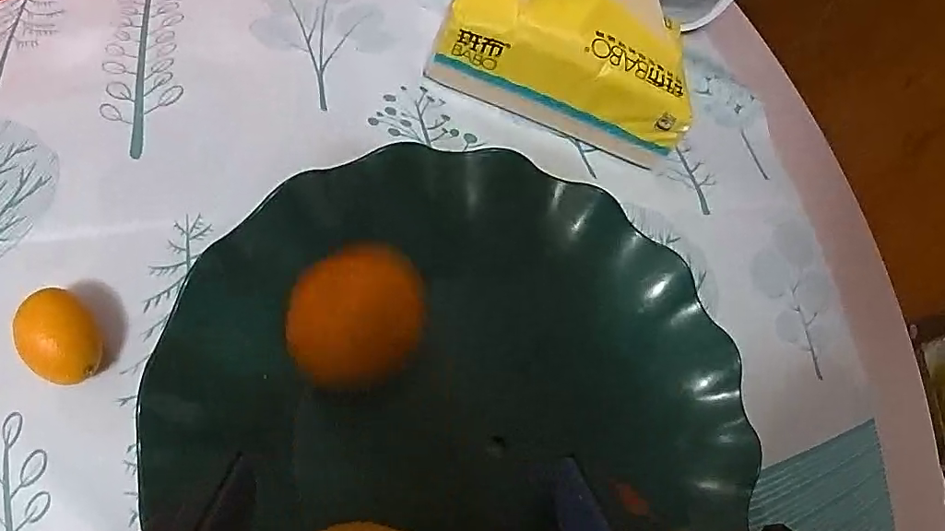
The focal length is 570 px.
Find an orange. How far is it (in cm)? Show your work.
Pixel: (353, 323)
Endpoints: (354, 244), (354, 389)
Span in the image = 389 - 244 = 145 px
Real span ≈ 4.6 cm
Distance from the camera = focal length * real span / span in the image = 570 * 4.6 / 145 = 18.1 cm
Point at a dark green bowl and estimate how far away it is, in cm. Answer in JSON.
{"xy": [568, 336], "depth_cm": 23.0}
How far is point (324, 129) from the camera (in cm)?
25.1
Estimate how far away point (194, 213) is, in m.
0.222
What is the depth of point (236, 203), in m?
0.228
